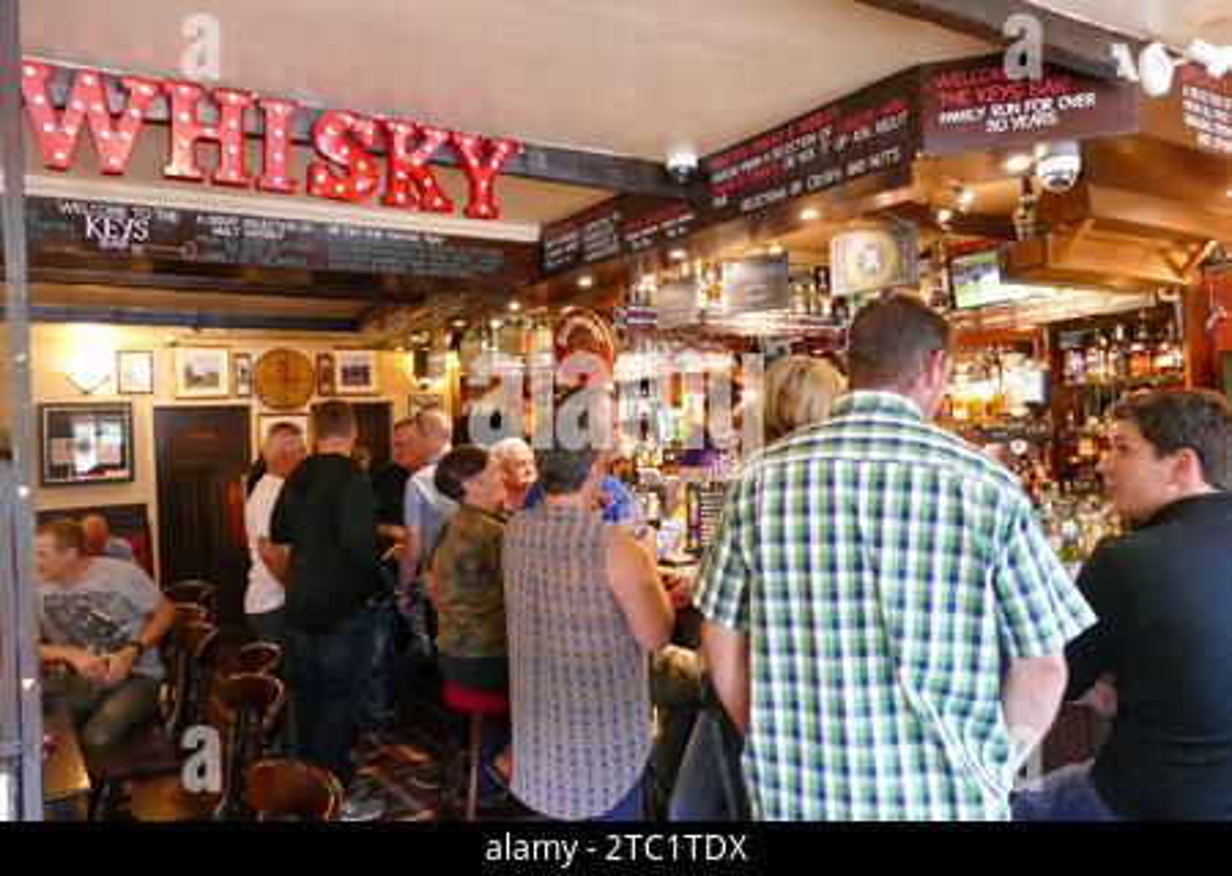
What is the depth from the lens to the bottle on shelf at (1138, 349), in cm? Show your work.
Opposite edges: (1139, 326), (1139, 380)
Actual size parallel to the image plane ≈ 36.0 cm
Size in the image = 380 − 326 = 54 px
Focal length ≈ 920 px
Depth = focal length × actual size / size in the image = 920 × 36.0 / 54 = 613.3 cm
